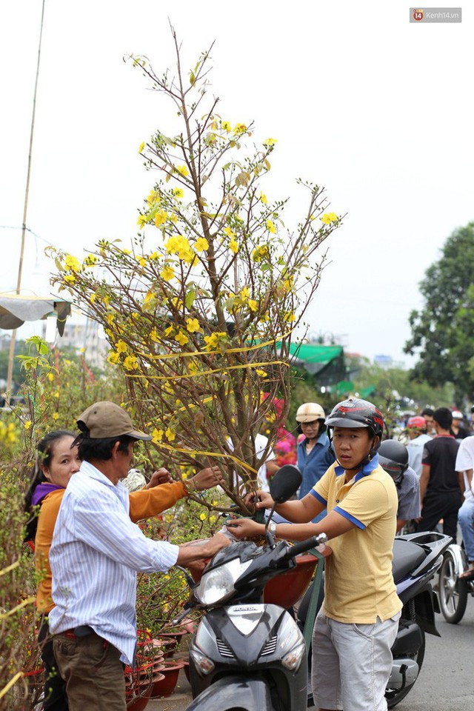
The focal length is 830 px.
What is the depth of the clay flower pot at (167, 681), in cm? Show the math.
Endpoints: (174, 660), (160, 698)
Real size ≈ 23.3 cm
Size in pixels = √((174 - 160)² + (698 - 660)²) = 40 px
Distance = focal length · real size / size in pixels = 830 · 23.3 / 40 = 483.5 cm
